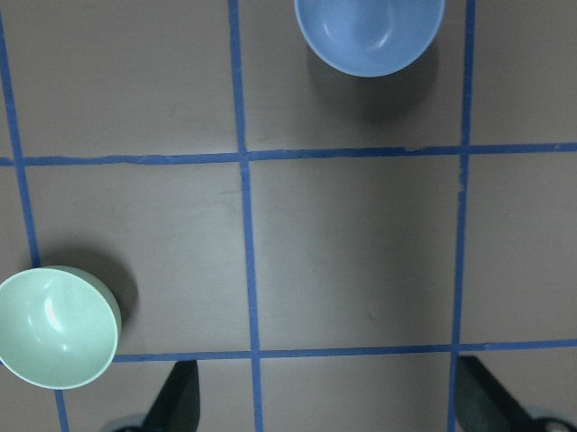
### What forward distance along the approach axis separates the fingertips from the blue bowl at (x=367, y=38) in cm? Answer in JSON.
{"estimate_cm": 28.8}

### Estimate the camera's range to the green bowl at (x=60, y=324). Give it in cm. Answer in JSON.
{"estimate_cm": 47.5}

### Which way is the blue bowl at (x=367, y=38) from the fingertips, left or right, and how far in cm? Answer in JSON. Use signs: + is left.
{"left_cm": -6.2}

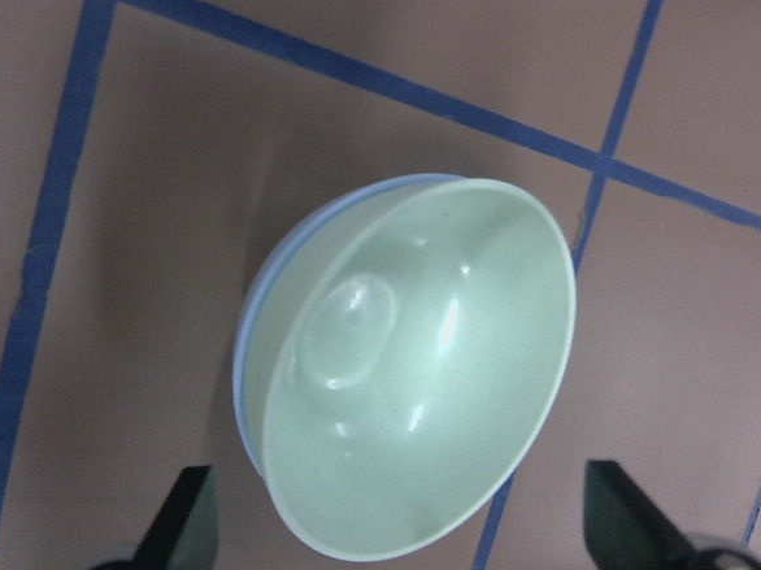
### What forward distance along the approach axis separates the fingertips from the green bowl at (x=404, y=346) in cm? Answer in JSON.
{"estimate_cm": 10.7}

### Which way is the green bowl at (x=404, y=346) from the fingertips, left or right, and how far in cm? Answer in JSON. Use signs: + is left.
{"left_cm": -1.1}

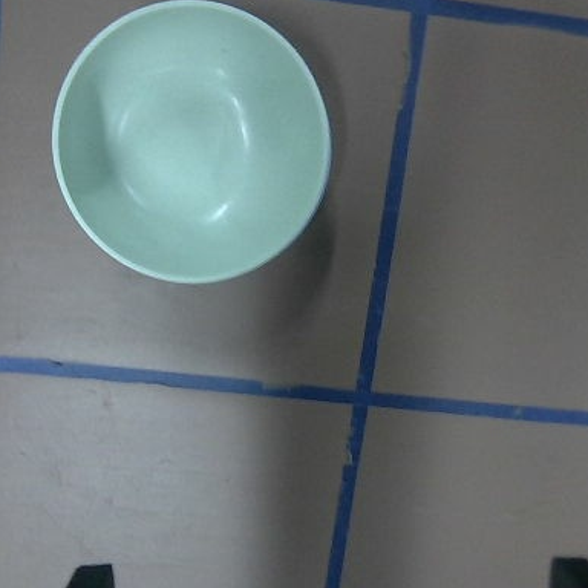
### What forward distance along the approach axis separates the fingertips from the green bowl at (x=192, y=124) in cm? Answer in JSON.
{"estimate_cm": 26.4}

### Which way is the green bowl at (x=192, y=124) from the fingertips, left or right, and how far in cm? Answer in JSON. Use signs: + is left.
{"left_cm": 6.0}

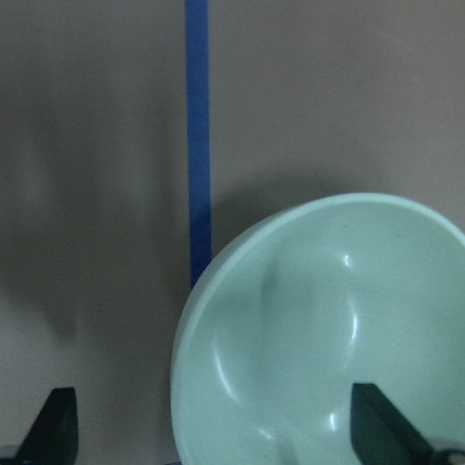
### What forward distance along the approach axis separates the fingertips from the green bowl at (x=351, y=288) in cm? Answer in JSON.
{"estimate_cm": 4.7}

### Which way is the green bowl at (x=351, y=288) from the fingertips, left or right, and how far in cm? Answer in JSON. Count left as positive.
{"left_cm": -6.7}

